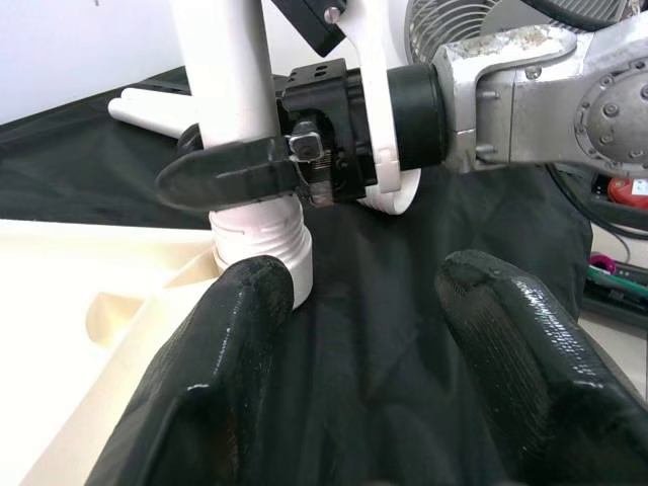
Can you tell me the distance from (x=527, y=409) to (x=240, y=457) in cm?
4.5

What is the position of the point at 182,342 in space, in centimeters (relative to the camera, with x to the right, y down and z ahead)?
(-2.3, 1.6, 6.4)

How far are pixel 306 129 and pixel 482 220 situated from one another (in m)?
0.188

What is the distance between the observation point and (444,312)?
3.97 inches

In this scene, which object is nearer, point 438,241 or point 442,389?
point 442,389

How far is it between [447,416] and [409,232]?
0.135 metres

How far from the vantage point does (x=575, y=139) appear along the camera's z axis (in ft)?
0.516

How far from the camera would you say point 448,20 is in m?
0.451

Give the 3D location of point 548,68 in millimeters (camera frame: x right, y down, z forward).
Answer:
(80, -63, 151)

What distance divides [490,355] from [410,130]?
4.44 inches

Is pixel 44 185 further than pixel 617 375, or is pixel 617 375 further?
pixel 44 185

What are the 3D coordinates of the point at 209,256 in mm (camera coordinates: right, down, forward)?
(-66, 8, 232)

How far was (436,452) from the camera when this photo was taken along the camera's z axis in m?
0.176

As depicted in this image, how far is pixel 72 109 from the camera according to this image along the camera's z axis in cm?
47.9

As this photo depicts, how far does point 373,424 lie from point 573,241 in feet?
0.622

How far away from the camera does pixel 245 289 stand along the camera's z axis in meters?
0.079

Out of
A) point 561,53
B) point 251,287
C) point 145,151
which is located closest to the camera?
point 251,287

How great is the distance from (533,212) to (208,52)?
9.77 inches

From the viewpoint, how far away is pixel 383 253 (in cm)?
27.7

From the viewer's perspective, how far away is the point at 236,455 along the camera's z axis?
65mm

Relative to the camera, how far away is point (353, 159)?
17.0 centimetres

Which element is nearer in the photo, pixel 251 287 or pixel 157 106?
pixel 251 287

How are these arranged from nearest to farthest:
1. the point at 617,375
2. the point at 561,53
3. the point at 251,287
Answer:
the point at 617,375 → the point at 251,287 → the point at 561,53
